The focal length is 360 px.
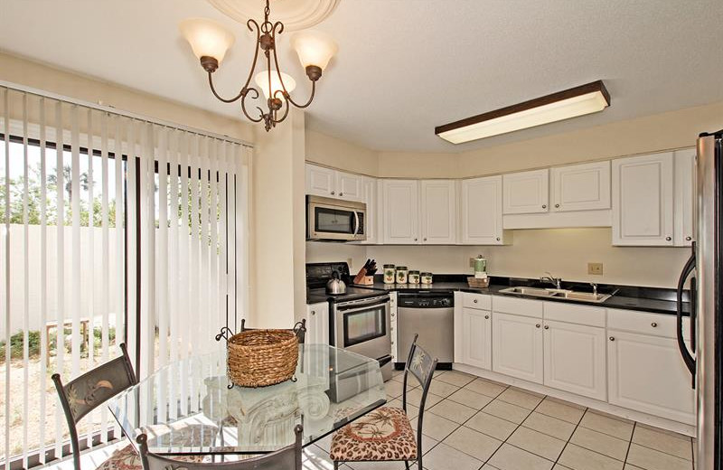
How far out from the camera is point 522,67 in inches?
87.9

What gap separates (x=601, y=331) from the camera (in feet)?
9.50

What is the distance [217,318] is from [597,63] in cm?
321

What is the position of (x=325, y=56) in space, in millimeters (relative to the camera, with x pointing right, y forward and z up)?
(-150, 1500, 752)

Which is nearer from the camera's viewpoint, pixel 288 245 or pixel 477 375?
pixel 288 245

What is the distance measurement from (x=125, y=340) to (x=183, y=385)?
103cm

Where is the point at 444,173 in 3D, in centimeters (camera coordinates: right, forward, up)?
(100, 430, 75)

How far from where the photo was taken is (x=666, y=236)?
9.50ft

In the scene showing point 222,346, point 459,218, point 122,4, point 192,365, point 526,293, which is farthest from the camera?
point 459,218

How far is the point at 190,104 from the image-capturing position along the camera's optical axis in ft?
9.22

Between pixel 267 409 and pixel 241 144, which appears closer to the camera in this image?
pixel 267 409

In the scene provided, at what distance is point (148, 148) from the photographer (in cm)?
256

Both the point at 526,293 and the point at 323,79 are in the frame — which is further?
the point at 526,293

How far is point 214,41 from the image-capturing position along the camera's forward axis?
140cm

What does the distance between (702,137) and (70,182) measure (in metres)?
3.16

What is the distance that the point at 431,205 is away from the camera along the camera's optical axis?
4.23 meters

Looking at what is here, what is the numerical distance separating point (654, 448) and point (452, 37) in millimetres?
2957

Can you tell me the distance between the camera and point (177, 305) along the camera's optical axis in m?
2.64

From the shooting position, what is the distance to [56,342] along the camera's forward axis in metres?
2.17

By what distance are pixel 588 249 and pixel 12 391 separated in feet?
15.1

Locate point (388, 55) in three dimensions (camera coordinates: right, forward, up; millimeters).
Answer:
(156, 2084, 1049)

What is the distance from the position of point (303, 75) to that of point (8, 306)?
2187mm

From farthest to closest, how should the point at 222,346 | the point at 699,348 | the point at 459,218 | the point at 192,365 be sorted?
the point at 459,218 > the point at 222,346 > the point at 192,365 > the point at 699,348
